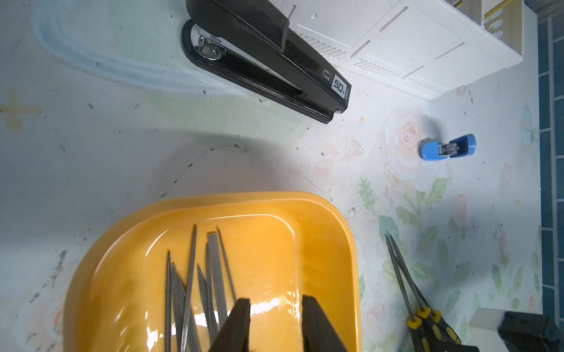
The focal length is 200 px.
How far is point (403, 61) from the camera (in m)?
0.211
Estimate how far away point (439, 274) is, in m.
0.290
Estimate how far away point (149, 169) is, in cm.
15.3
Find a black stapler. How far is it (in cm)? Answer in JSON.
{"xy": [233, 32], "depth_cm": 12.9}
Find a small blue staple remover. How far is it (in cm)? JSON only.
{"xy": [461, 147], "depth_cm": 26.0}
